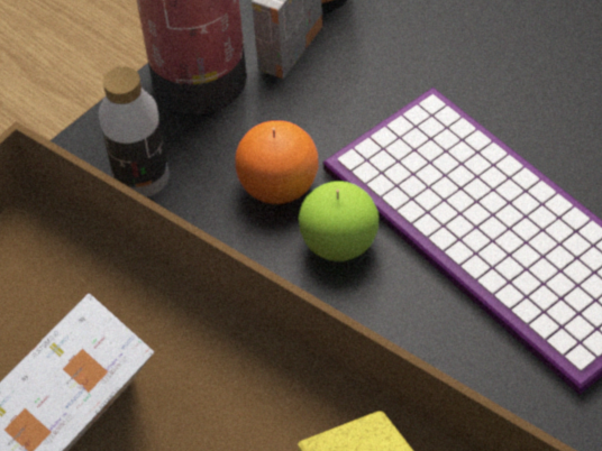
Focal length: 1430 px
Any idea how far the box seen at (288,14) is from the keyboard seen at (511,239)?
Answer: Roughly 287 mm in a straight line.
How far is the spot at (237,218) from where the picture was taken?
Answer: The spot at (237,218) sits about 1215 mm away.
what depth is the keyboard seen at (511,239) at
Answer: I'd estimate 1168 mm.
